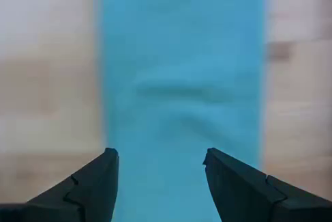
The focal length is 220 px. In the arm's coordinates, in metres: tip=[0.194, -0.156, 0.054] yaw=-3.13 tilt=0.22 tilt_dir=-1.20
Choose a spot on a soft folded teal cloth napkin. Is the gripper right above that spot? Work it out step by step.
Soft folded teal cloth napkin: pixel (181, 102)
Going straight down, the gripper lands at: (166, 135)
Offset right in the image ≈ 0.010 m
Offset up in the image ≈ 0.025 m
Image right, in the arm's axes = (cos(yaw), sin(yaw)) = (cos(-3.13), sin(-3.13)) = (-1.000, -0.012)
Image up, in the arm's axes = (-sin(yaw), cos(yaw)) = (0.012, -1.000)
Move = offset right × image right + offset up × image up = 0.010 × (-1.000, -0.012) + 0.025 × (0.012, -1.000) = (-0.010, -0.025) m
Goal = tip + move = (0.194, -0.156) + (-0.010, -0.025) = (0.184, -0.181) m
Length of the move = √((-0.010)² + (-0.025)²) = 0.027 m
Lined up (within 0.02 m)? 0.027 ≥ 0.02, so no
